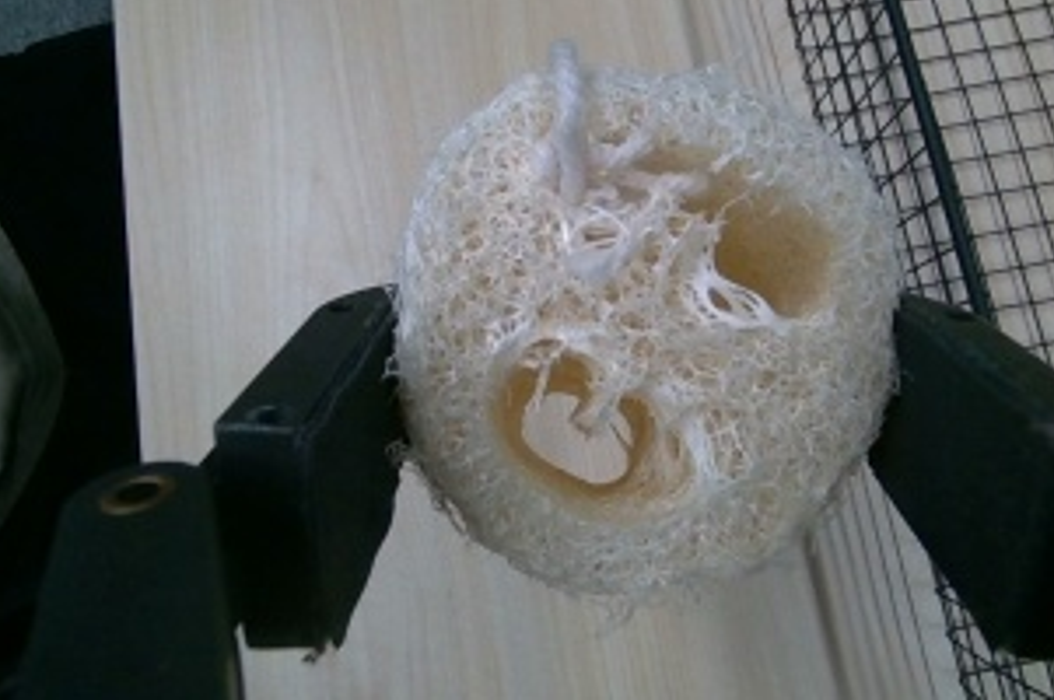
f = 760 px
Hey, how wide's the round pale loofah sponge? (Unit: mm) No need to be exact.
51
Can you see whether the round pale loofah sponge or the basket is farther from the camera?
basket
